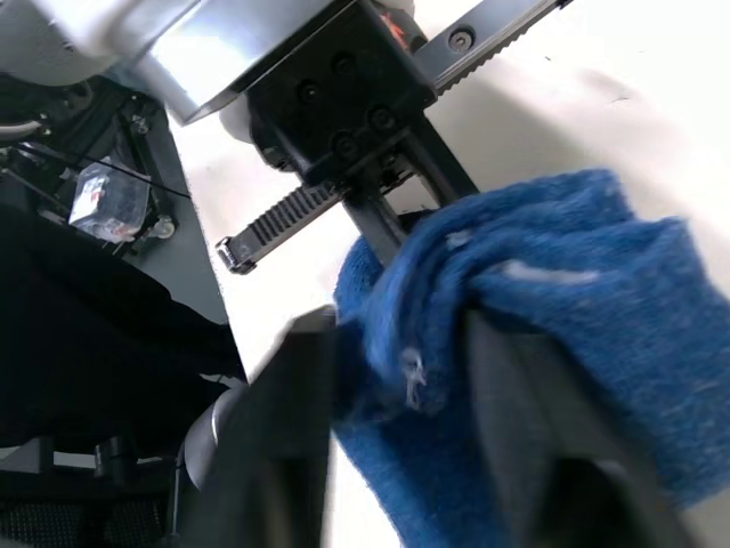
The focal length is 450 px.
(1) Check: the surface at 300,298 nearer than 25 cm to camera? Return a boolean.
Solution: True
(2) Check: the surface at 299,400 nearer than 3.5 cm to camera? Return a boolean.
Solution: False
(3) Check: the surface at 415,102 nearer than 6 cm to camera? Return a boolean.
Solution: False
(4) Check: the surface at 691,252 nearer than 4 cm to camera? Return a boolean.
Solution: False
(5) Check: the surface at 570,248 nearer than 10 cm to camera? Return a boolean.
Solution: True
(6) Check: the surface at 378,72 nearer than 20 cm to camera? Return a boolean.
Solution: True
